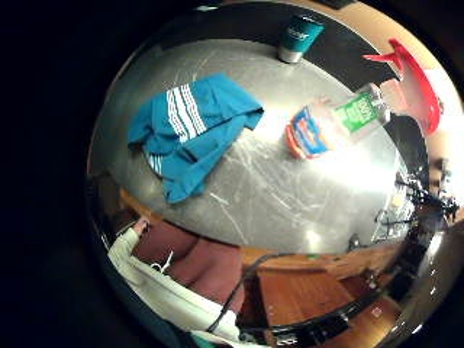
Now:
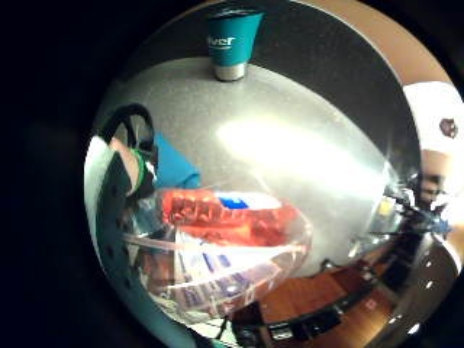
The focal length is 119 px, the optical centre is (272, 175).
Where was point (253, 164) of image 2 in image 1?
hidden
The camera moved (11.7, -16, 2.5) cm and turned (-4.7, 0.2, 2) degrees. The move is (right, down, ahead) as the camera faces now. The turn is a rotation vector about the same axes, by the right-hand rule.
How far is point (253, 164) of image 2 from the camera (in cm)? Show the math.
In image 1: hidden, so can't triangulate
Depth by eye ≈ 25.9 cm
